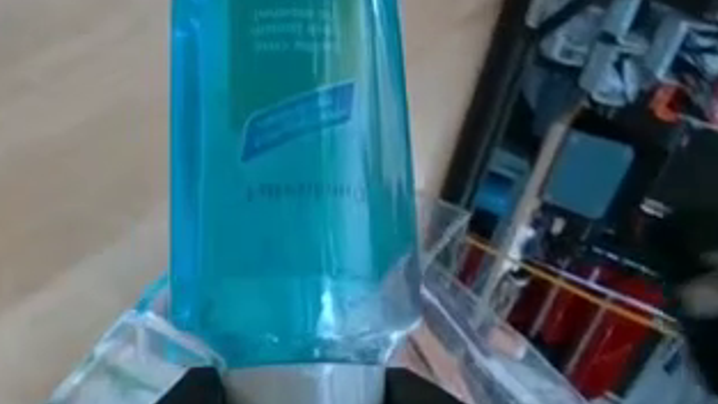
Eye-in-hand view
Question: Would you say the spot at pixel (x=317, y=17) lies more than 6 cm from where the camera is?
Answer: Yes.

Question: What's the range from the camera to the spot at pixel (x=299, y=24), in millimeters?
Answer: Roughly 109 mm.

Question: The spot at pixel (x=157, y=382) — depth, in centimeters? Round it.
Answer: Roughly 26 cm.

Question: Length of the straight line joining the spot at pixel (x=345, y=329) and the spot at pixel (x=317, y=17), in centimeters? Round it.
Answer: Roughly 5 cm.

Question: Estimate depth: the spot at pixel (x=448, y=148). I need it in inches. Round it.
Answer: Roughly 24 in.

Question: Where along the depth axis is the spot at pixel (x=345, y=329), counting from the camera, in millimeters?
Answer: Roughly 98 mm.

